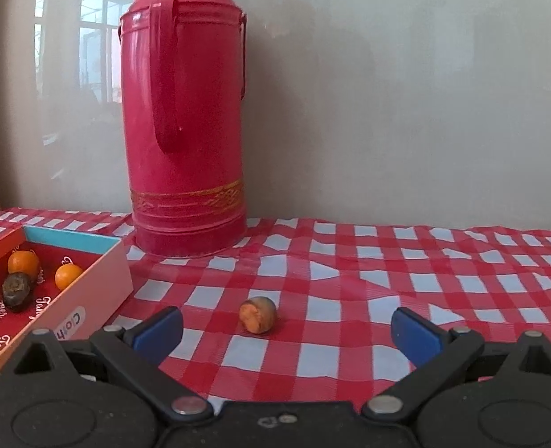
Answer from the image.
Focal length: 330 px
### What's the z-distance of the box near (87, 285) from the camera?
approximately 0.230 meters

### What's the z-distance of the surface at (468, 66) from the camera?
approximately 0.368 meters

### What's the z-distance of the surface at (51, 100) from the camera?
approximately 0.482 meters

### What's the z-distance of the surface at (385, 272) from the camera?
approximately 0.332 meters

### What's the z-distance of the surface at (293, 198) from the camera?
approximately 0.480 meters

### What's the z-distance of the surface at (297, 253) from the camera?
approximately 0.367 meters

